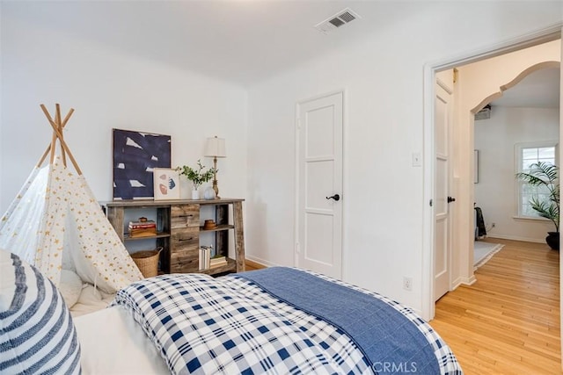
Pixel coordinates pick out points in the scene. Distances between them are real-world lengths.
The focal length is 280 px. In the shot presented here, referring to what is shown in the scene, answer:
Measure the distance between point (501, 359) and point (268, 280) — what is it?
1.69m

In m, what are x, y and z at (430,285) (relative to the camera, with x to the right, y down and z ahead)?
(1.23, 0.81, 2.28)

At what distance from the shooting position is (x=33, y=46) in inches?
98.4

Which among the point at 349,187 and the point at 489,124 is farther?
the point at 489,124

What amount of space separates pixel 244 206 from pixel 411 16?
300 cm

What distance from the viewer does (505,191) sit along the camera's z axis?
5.73 meters

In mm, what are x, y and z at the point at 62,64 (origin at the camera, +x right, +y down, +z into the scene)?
(-2098, -1177, 2639)

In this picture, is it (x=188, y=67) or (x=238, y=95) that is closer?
(x=188, y=67)

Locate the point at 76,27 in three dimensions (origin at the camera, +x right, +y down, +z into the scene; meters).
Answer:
(-1.85, -1.44, 2.49)

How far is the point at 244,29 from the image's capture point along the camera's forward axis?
251 cm

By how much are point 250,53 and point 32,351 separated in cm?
301

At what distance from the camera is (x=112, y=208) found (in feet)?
8.21

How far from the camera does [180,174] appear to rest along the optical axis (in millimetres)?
3324

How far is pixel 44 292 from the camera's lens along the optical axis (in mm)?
626

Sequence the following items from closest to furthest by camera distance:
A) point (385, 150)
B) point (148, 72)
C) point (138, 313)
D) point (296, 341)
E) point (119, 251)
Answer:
point (296, 341)
point (138, 313)
point (119, 251)
point (385, 150)
point (148, 72)

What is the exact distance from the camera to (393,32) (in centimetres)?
248

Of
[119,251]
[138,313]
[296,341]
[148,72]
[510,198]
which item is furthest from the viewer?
[510,198]

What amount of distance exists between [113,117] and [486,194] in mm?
6969

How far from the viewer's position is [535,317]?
2.34 m

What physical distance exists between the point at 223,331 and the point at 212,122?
3.31 metres

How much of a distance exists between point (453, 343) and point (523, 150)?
534cm

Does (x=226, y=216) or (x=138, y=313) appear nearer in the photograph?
(x=138, y=313)

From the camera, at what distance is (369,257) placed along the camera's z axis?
8.71 ft
